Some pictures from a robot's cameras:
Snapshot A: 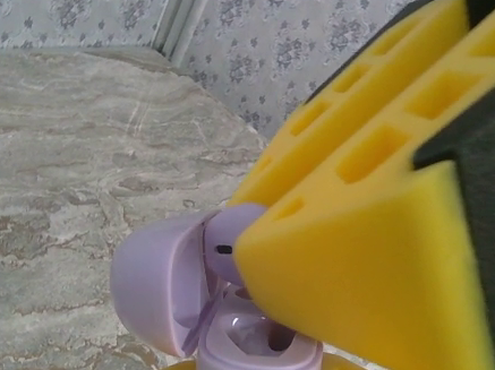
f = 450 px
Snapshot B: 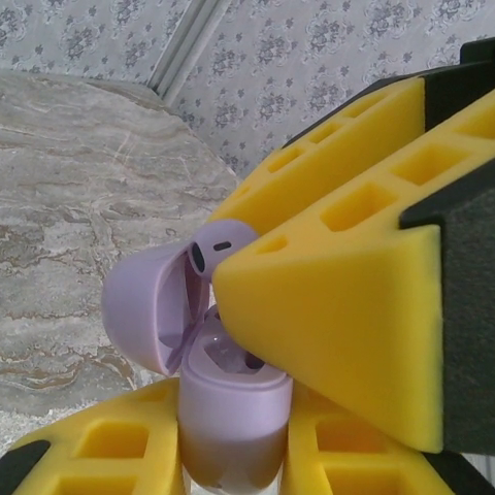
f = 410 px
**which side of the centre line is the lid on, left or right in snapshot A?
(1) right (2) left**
2

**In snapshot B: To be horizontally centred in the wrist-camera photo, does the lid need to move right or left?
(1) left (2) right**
2

